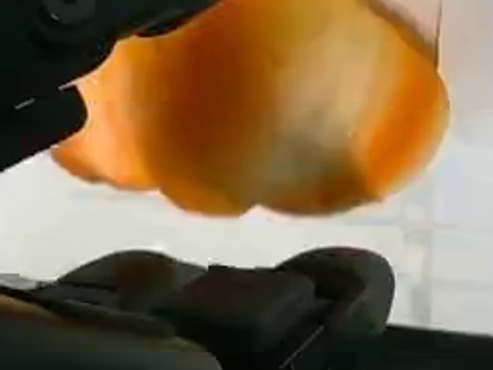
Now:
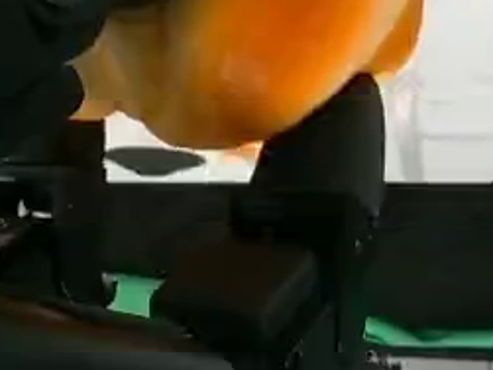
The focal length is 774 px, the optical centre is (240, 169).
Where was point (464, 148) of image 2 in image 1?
[468, 297]
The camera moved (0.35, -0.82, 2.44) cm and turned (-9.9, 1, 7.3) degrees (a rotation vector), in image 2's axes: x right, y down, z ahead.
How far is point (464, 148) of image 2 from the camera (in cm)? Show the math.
In image 1: (468, 297)
Lens distortion: small
Without the rotation = (468, 297) rotated by (9.9, -1, -7.3) degrees = (457, 134)
Disparity in y = 134 - 148 = -14 px
Pixels from centre = 134 - 169 = -35 px
Depth = (focal length * move down - pixels from centre * move ahead) / disparity = (774 * (-0.82) - (-35) * 2.44) / (-14) = (-634.68 - (-85.4)) / (-14) = -549.28 / (-14) = 39.2 cm
